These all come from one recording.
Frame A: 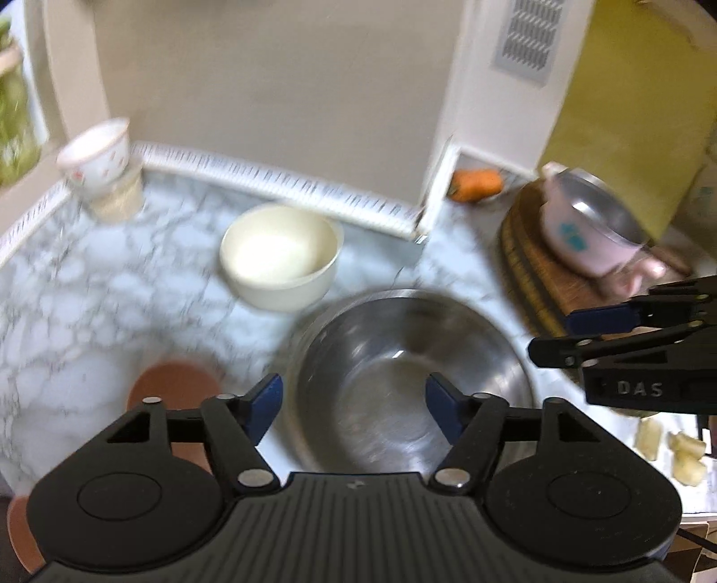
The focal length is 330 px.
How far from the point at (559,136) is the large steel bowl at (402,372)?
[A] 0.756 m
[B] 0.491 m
B
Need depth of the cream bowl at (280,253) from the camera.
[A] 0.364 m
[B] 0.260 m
A
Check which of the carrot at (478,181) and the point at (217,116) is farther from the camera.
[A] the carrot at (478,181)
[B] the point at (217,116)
A
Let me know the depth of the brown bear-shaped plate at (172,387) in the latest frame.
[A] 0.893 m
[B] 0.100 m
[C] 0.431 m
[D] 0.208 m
D
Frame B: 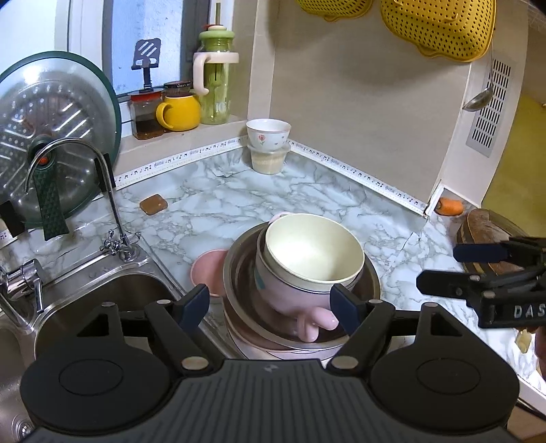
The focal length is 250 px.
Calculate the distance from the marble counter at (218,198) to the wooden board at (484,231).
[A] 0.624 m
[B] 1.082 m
A
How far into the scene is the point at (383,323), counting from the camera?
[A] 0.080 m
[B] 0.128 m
A
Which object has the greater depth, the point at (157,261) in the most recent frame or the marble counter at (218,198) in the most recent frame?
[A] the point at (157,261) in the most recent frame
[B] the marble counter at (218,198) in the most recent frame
B
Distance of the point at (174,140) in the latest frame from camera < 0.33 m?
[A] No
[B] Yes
A
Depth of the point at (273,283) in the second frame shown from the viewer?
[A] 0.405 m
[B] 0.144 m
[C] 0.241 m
C
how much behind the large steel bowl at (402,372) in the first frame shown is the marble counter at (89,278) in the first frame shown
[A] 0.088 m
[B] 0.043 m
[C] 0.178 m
B
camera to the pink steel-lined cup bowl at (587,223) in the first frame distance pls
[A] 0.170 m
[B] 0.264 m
B
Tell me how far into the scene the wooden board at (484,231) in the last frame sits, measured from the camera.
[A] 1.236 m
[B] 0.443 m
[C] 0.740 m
B
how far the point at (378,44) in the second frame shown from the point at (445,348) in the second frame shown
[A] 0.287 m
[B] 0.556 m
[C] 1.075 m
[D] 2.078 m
B
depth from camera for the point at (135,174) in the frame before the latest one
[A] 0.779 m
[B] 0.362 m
B
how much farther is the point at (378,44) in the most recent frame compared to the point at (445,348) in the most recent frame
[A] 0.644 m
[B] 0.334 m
B
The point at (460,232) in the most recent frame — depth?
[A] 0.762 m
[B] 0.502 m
B
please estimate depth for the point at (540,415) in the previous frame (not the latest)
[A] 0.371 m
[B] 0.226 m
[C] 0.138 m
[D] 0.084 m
D
